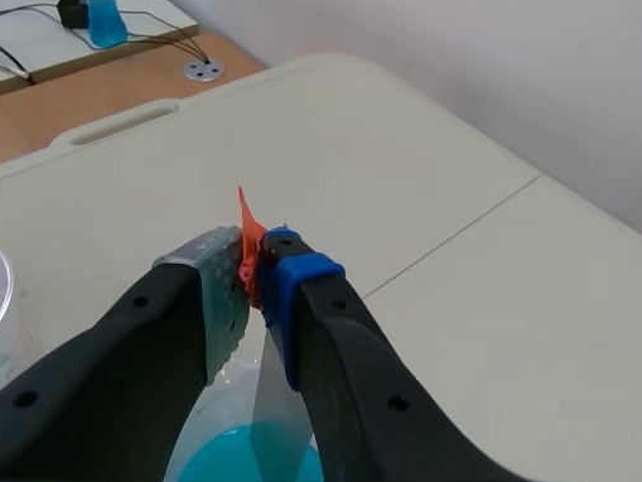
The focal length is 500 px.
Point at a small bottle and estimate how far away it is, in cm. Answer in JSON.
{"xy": [102, 29], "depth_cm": 90.0}
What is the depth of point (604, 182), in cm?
53.9
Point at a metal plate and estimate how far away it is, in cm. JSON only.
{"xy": [210, 71], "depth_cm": 90.4}
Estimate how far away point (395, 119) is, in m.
0.478
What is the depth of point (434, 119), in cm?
48.2
